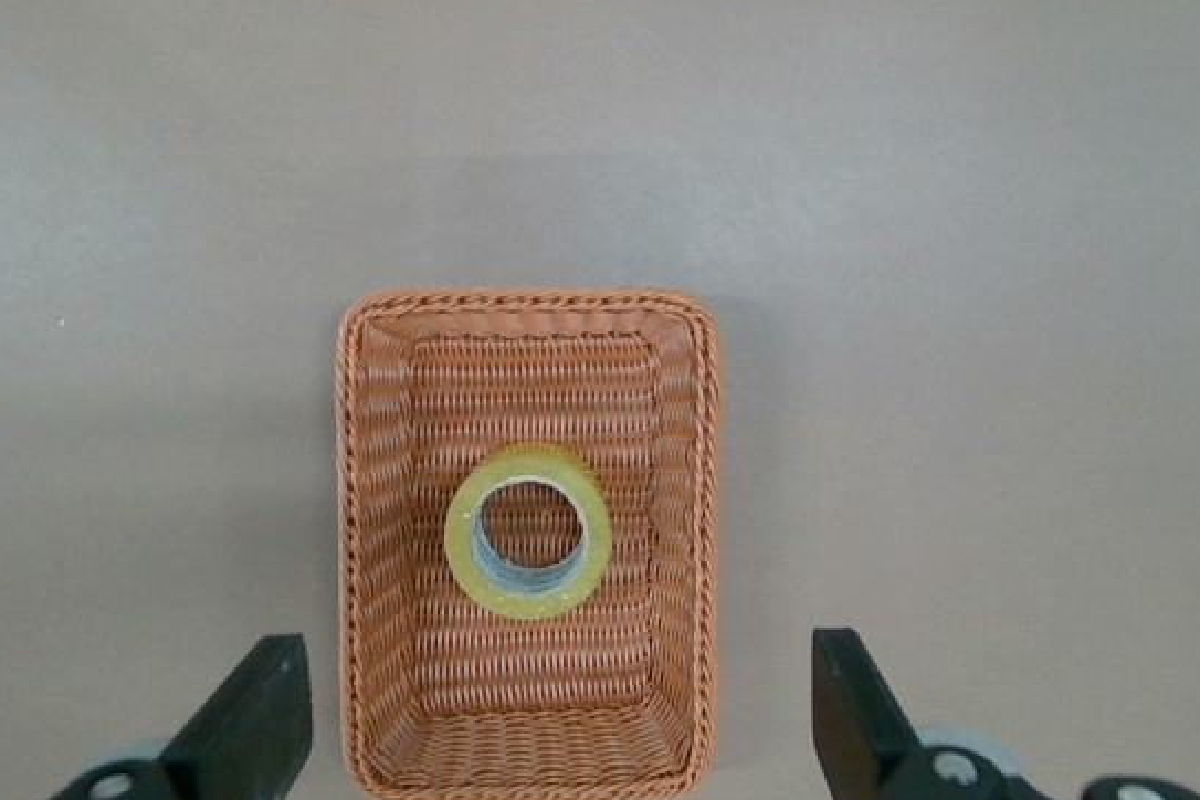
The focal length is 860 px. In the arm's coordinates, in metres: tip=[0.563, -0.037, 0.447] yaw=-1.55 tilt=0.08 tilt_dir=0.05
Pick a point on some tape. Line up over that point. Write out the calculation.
Tape: pixel (507, 586)
Where the gripper would land: (598, 393)
Gap right in the image: about -0.063 m
Gap up in the image: about -0.124 m
Image right, in the arm's axes = (cos(yaw), sin(yaw)) = (cos(-1.55), sin(-1.55)) = (0.021, -1.000)
Image up, in the arm's axes = (-sin(yaw), cos(yaw)) = (1.000, 0.021)
Move = gap right * image right + gap up * image up = -0.063 * (0.021, -1.000) + (-0.124) * (1.000, 0.021) = (-0.125, 0.060) m
Target = tip + move = (0.563, -0.037) + (-0.125, 0.060) = (0.438, 0.023) m
Distance to move = sqrt((-0.125)^2 + 0.060^2) = 0.139 m
Lined up before the move (within 0.02 m)? 0.139 >= 0.02, so no
